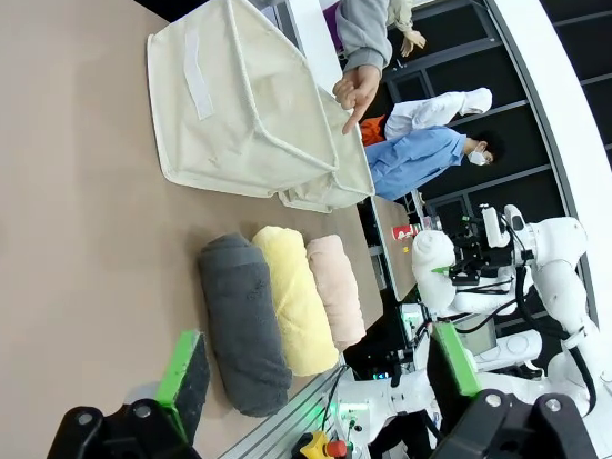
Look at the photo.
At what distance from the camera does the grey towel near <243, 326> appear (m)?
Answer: roughly 0.43 m
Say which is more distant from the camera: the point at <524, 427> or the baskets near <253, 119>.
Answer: the baskets near <253, 119>
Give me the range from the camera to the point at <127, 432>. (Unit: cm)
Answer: roughly 9 cm
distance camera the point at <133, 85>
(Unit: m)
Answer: roughly 0.43 m
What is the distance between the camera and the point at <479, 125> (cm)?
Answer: roughly 393 cm
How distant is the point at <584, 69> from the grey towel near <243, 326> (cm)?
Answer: roughly 439 cm
